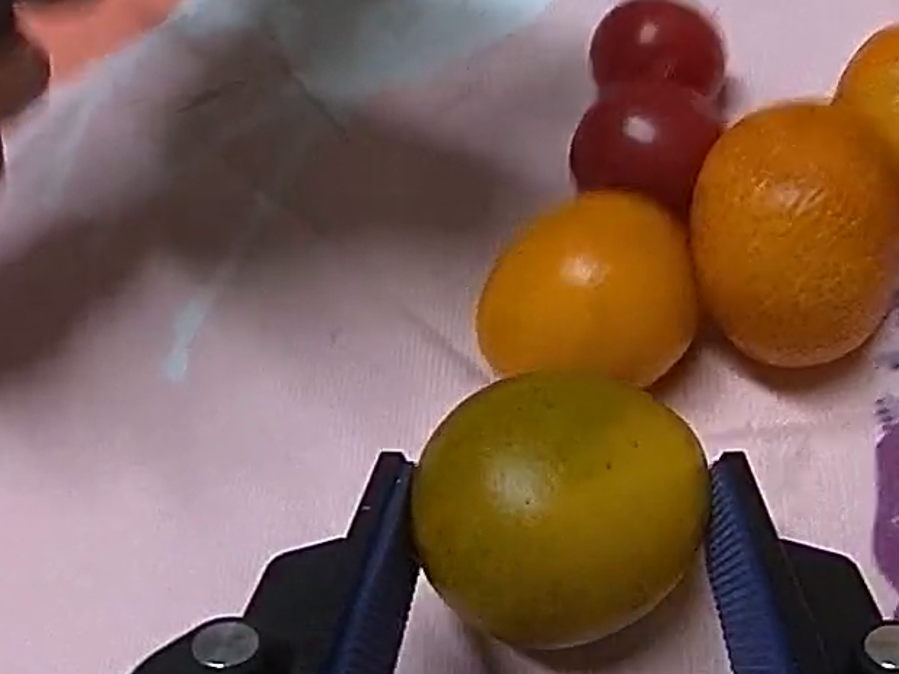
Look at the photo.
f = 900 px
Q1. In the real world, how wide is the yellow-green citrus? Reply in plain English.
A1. 4.0 cm

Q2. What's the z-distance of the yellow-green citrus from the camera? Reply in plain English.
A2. About 10.7 cm.

